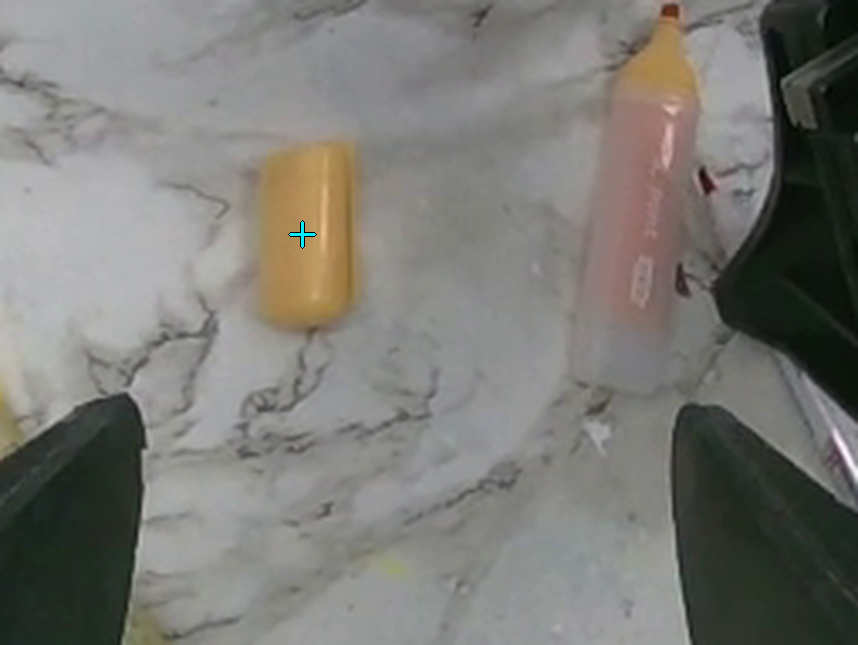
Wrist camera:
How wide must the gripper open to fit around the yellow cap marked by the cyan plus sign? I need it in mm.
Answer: 23 mm
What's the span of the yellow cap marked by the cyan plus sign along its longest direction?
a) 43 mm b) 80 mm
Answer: a
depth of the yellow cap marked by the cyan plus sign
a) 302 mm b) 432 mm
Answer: a
